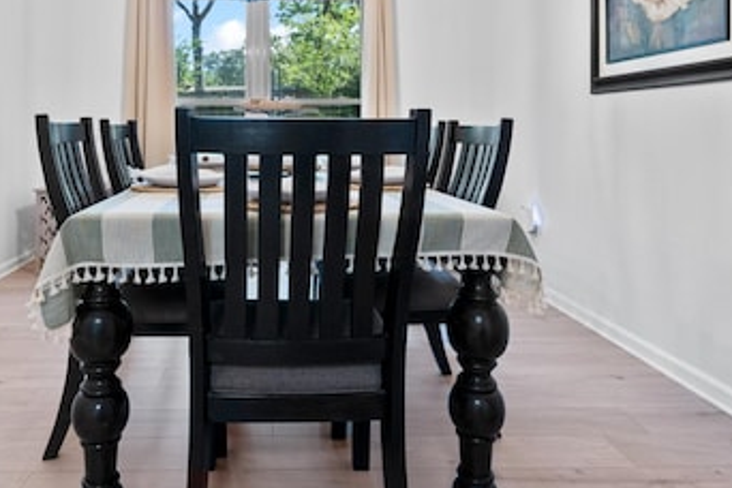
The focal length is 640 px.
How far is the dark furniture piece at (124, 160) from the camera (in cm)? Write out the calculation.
Endpoints: (105, 118), (116, 193)
Physical size ≈ 27.7 cm
Size in pixels = √((116 - 105)² + (193 - 118)²) = 76 px
Depth = focal length · physical size / size in pixels = 640 · 27.7 / 76 = 233.3 cm
